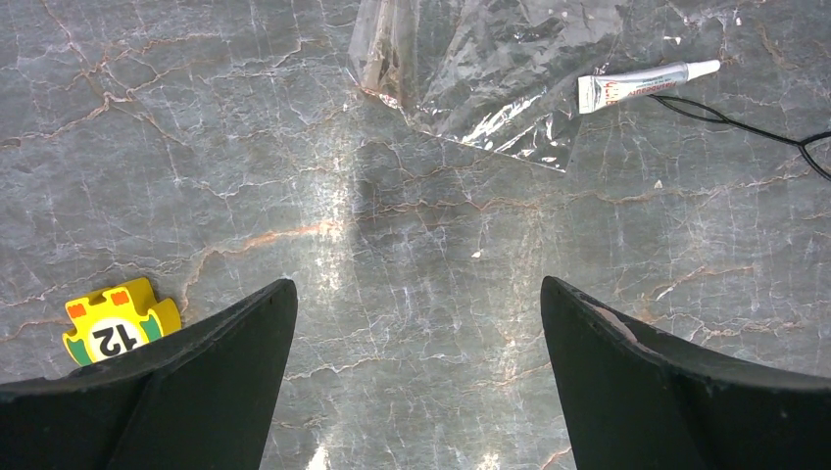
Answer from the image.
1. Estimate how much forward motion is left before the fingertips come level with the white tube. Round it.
~0.11 metres
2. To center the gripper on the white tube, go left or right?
right
